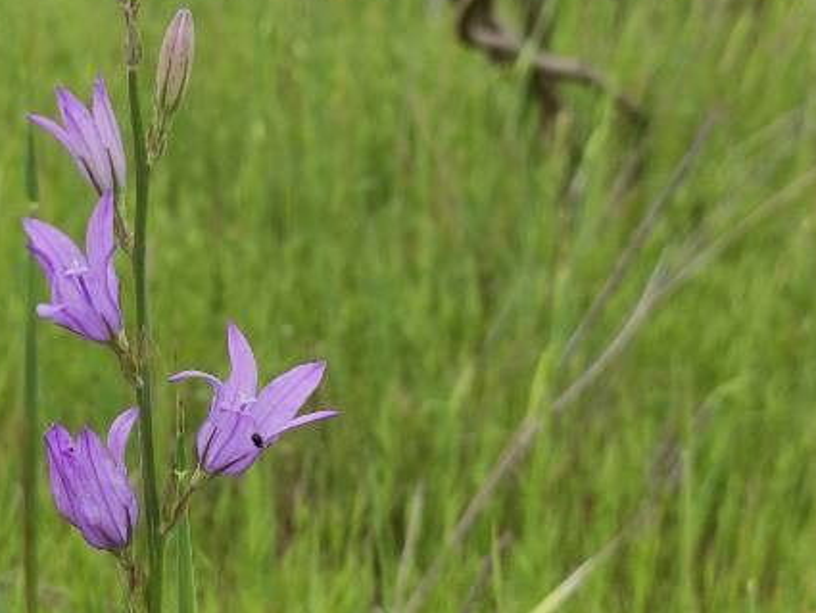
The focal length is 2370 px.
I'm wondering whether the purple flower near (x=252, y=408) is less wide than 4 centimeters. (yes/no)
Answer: Yes
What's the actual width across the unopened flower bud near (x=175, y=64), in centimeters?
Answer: 0.6
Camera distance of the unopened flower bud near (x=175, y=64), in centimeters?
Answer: 41.7
